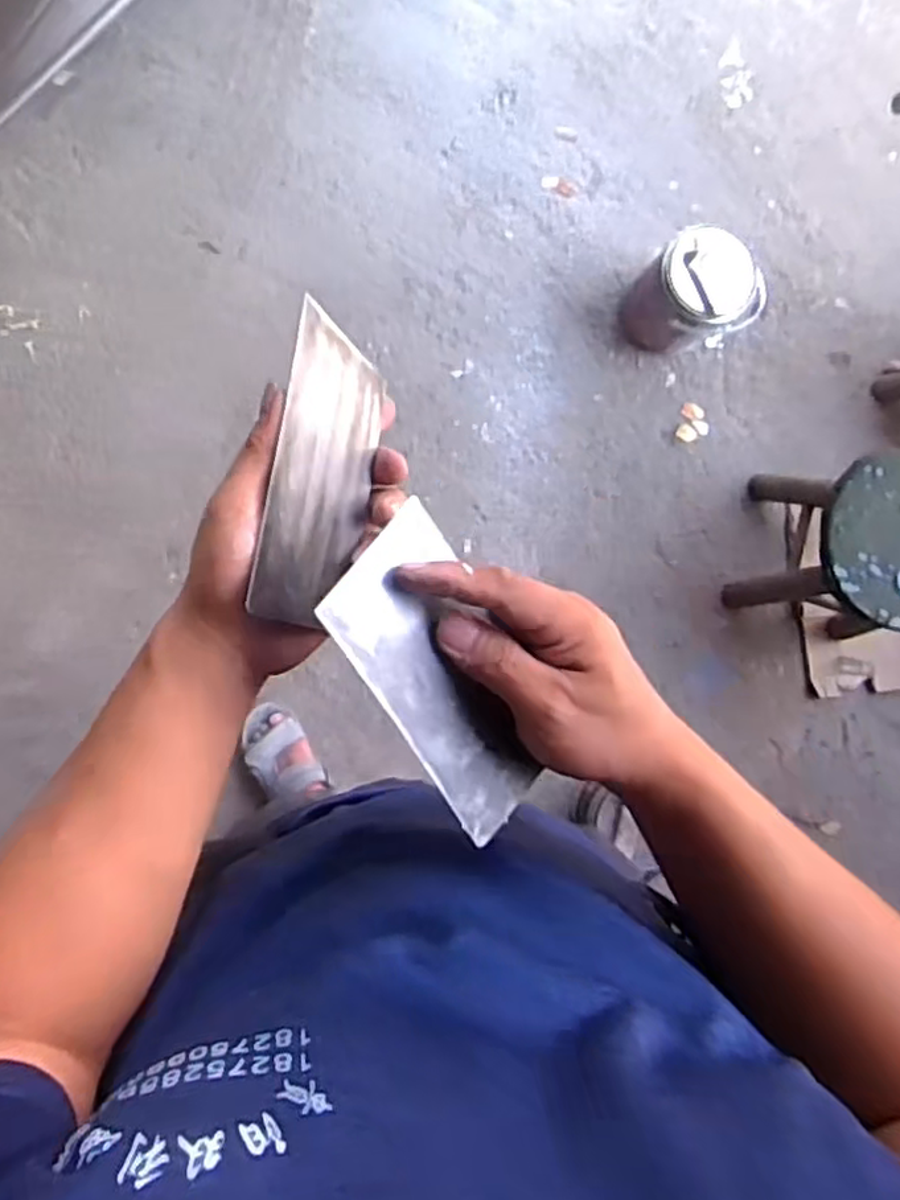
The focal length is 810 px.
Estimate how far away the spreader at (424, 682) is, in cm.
35.7
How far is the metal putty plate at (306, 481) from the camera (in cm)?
37.1
